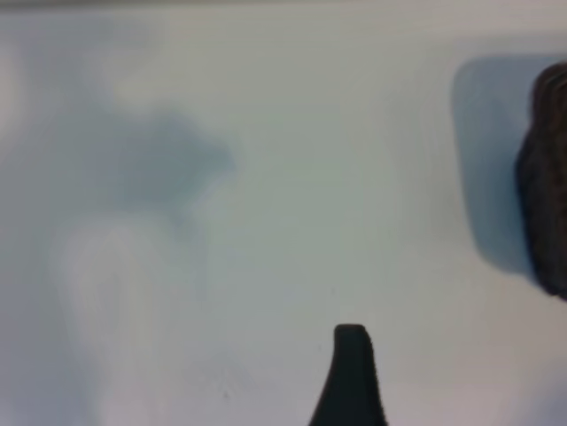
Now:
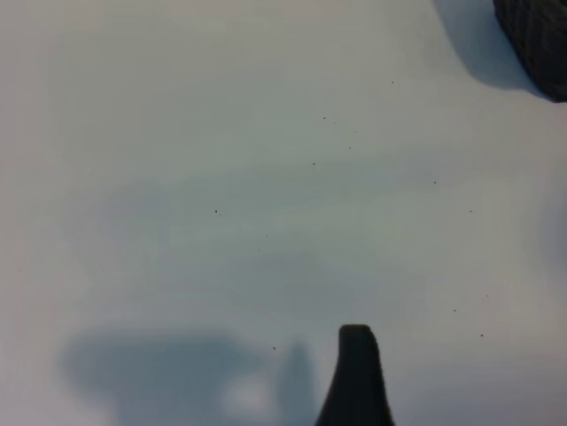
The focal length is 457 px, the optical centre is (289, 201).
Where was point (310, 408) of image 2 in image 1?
out of view
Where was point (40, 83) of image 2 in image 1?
[37, 215]
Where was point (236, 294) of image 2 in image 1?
out of view
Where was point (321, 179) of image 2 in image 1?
[318, 364]
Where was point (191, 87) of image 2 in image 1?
[201, 238]
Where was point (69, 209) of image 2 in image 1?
[83, 382]
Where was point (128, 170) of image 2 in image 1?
[138, 340]
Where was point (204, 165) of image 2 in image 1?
[212, 339]
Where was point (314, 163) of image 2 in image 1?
[313, 346]
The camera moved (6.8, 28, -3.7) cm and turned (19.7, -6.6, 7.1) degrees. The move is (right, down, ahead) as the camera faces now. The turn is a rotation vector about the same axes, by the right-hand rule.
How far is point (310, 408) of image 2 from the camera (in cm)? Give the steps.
Match in image 1: out of view, so can't triangulate
Depth by eye ~ 28.1 cm
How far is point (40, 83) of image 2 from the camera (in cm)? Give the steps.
Match in image 1: (37, 215)
Lens distortion: small
Corrected for the turn = (37, 215) rotated by (-19.7, 6.6, -7.1) degrees = (98, 405)
Parallax in y = 405 - 83 = 322 px
Pixels from centre = 405 - 201 = 204 px
Depth = (focal length * move down - pixels from centre * move ahead) / parallax = (457 * 28 - 204 * (-3.7)) / 322 = (12796 - (-754.8)) / 322 = 13550.8 / 322 = 42.1 cm
